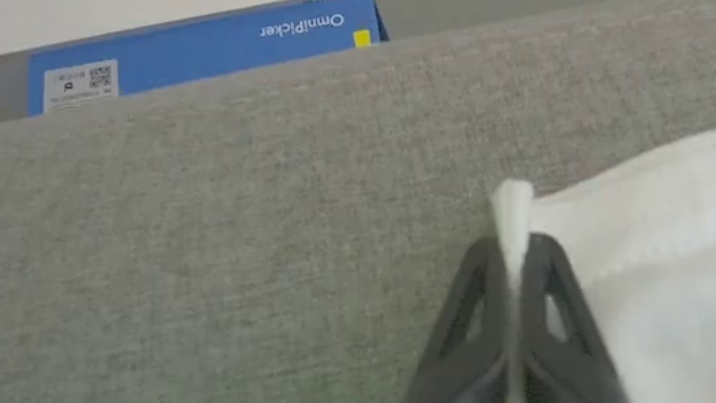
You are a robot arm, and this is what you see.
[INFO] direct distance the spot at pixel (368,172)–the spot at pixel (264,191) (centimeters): 1.8
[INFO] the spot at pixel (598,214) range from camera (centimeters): 10.8
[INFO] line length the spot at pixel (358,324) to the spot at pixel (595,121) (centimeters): 5.5
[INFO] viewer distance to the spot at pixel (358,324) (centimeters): 11.0
